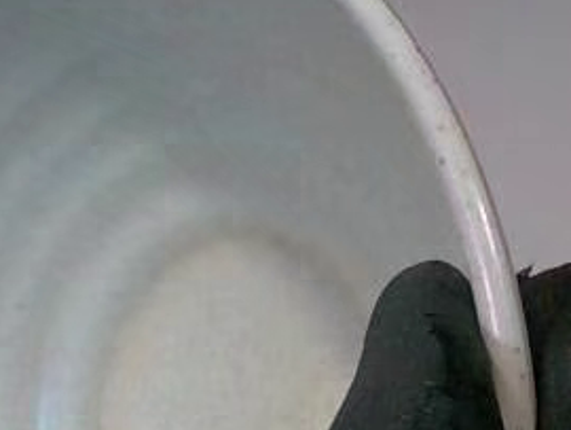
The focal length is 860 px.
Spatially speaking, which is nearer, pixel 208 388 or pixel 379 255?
pixel 379 255

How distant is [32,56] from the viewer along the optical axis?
14.9 centimetres

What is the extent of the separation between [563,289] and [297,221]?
6.4 centimetres

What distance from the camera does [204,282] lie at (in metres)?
0.153

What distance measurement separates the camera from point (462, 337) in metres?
0.072

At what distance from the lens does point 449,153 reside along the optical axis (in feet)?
0.263

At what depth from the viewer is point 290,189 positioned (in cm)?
13.5

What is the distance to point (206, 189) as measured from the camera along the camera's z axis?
151mm

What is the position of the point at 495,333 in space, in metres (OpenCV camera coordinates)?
(0.018, 0.010, 0.073)

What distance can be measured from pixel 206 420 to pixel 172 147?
47 millimetres

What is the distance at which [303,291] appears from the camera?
0.138 meters

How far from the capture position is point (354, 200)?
0.121 meters

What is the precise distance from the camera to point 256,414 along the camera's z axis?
0.468ft

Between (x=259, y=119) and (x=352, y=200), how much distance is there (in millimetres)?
21

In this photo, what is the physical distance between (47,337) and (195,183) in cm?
4.3

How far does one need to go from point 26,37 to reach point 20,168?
2.7 cm

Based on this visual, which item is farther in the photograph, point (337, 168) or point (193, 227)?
point (193, 227)

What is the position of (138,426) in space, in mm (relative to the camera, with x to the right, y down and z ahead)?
(-26, 38, 158)

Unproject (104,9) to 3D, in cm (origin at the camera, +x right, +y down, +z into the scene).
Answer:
(-2.7, -3.1, 13.8)

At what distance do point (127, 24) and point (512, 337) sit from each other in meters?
0.088
